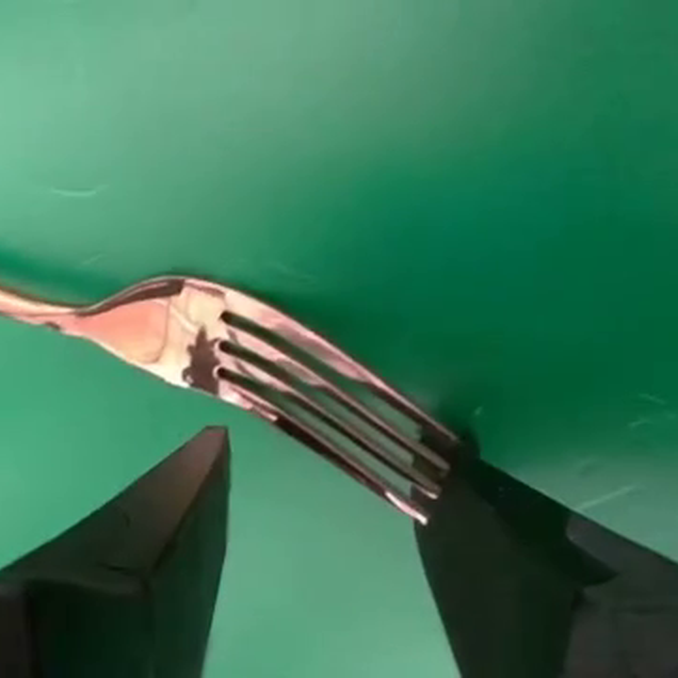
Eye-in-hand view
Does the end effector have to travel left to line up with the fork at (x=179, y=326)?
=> yes
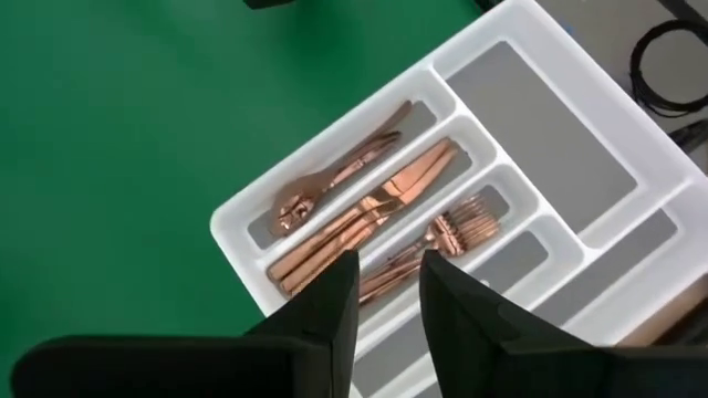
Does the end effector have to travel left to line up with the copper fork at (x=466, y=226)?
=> no
